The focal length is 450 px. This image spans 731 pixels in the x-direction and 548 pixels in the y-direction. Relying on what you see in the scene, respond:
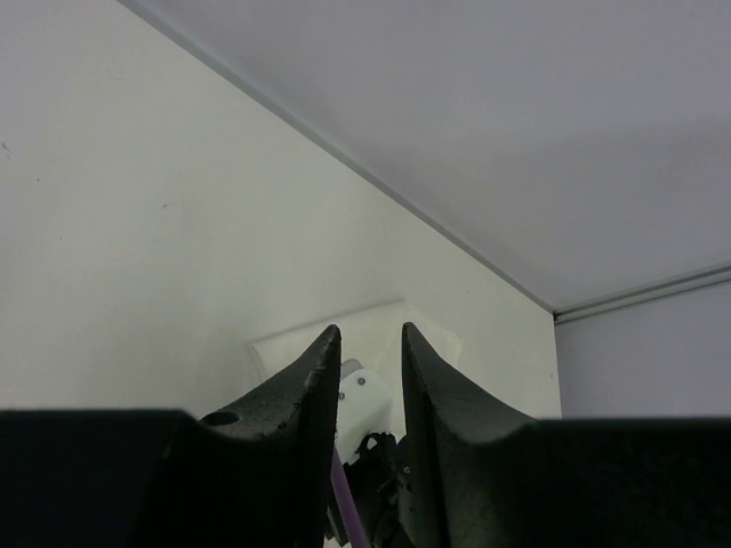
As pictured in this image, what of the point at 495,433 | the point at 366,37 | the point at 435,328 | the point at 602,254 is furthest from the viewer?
the point at 602,254

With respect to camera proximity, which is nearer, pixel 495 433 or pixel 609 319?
pixel 495 433

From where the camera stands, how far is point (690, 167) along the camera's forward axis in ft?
2.008

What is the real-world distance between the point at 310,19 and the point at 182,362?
0.395m

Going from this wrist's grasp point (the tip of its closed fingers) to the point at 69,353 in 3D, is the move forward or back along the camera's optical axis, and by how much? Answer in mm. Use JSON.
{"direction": "forward", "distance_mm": 203}

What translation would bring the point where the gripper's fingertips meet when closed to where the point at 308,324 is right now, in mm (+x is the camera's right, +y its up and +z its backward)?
(-71, -38, -369)

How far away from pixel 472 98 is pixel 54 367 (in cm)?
52.5

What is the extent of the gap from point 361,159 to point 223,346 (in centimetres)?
36.7

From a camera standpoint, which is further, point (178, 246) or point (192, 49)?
point (192, 49)

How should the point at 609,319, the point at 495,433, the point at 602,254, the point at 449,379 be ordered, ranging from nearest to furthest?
the point at 495,433 → the point at 449,379 → the point at 602,254 → the point at 609,319

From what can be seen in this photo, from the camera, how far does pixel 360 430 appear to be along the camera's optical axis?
0.336 meters

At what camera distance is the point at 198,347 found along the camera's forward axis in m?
0.424

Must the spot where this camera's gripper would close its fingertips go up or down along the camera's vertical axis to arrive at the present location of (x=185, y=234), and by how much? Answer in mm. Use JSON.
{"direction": "up", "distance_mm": 60}

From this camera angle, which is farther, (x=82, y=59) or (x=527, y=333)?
(x=527, y=333)

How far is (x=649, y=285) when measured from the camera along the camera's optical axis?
2.839 feet

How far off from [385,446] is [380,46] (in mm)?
436

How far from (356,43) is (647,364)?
0.756m

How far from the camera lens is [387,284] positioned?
63.1 centimetres

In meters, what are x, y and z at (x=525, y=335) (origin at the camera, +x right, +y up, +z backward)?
(0.293, -0.112, -0.850)

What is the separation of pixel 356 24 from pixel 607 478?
558 millimetres

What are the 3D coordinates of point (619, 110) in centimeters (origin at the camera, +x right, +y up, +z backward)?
(30.8, 20.6, -55.1)

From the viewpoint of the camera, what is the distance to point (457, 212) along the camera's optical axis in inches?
29.89

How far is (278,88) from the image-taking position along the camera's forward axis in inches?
23.07

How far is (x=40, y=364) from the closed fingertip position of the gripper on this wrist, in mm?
318

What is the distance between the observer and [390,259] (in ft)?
2.141

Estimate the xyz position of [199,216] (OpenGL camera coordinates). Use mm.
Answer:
(-181, 63, -468)

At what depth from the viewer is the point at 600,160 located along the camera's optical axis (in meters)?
0.622
